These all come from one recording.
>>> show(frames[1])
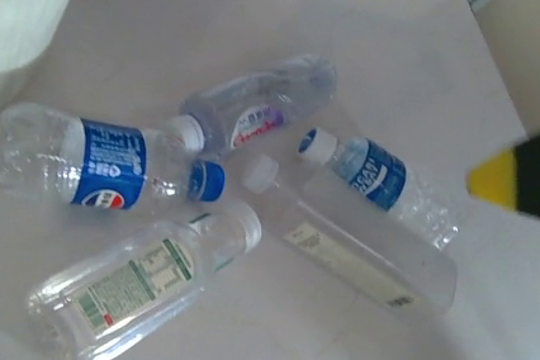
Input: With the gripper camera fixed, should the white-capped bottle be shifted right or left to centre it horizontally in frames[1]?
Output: right
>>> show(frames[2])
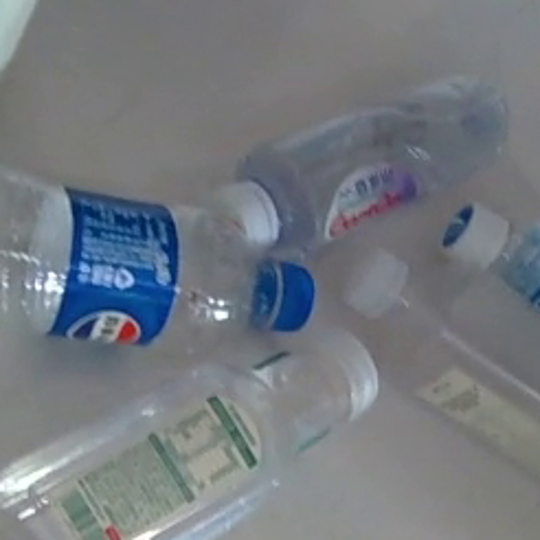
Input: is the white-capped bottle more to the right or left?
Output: left
